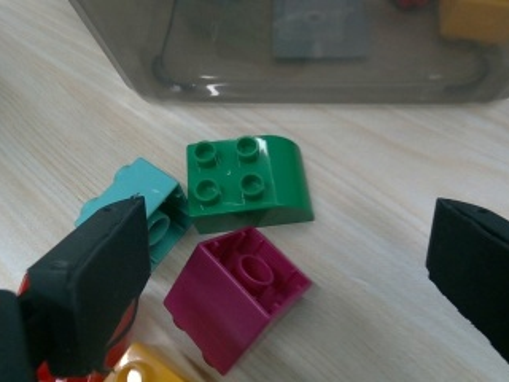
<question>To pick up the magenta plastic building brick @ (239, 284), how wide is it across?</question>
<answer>4.2 centimetres</answer>
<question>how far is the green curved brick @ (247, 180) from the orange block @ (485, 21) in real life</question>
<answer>10.2 centimetres</answer>
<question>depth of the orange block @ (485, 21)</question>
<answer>12.1 centimetres</answer>
